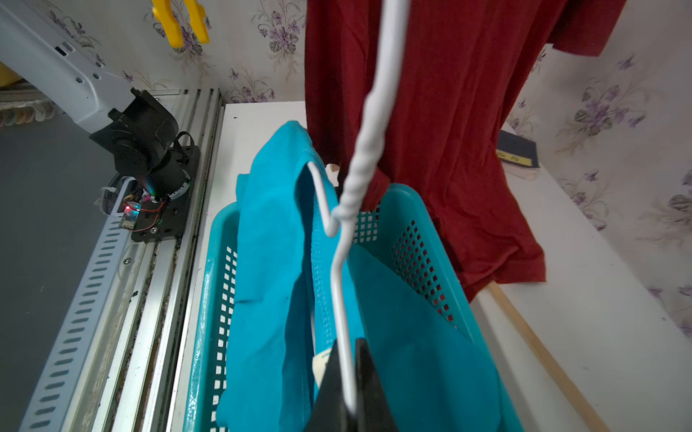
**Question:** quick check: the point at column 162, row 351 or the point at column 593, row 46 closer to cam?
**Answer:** the point at column 162, row 351

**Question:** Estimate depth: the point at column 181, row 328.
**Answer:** approximately 32.0 centimetres

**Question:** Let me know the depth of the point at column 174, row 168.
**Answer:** approximately 40.0 centimetres

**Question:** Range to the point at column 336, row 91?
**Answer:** approximately 23.0 centimetres

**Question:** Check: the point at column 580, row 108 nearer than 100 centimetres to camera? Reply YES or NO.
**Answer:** YES

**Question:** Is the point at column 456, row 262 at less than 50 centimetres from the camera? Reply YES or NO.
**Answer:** YES

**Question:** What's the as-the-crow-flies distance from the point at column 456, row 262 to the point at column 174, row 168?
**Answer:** approximately 47.5 centimetres

